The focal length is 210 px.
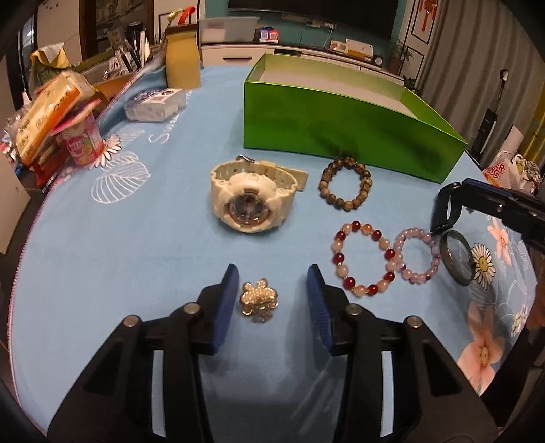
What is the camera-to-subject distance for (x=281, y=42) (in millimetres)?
1457

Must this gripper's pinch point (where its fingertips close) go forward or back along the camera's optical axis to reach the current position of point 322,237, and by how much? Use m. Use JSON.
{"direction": "forward", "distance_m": 0.023}

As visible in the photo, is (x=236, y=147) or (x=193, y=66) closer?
(x=236, y=147)

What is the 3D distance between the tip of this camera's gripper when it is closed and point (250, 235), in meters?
0.03

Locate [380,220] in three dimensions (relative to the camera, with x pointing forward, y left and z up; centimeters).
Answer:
(17.0, -9.6, -0.4)

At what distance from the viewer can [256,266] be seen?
0.14 meters

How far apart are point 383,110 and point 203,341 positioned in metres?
0.22

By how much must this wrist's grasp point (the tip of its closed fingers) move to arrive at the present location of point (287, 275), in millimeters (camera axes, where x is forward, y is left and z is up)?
(3, -10, -4)

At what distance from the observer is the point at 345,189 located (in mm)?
190

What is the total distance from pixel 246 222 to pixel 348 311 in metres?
0.09

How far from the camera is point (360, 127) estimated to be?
182 mm

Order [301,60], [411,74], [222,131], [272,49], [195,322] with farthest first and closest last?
[411,74] → [272,49] → [301,60] → [222,131] → [195,322]

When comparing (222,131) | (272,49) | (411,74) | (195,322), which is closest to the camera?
(195,322)

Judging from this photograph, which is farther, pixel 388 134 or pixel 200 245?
pixel 388 134

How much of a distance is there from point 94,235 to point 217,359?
0.14 metres

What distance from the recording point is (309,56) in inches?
56.17

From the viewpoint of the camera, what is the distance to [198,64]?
12.15 inches

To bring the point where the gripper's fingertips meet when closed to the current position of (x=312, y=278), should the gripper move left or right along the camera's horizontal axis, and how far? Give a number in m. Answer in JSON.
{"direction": "right", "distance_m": 0.023}

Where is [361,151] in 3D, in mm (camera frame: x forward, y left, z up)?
(205, -97, 70)

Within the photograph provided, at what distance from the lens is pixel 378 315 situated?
118 mm

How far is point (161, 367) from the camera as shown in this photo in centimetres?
8.6

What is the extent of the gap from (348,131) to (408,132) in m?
0.07

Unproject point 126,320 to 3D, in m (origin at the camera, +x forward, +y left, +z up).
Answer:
(0.062, 0.060, -0.043)

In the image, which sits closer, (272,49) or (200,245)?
(200,245)

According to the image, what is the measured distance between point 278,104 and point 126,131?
219 millimetres

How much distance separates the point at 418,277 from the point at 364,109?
6.15 inches

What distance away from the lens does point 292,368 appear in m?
0.10
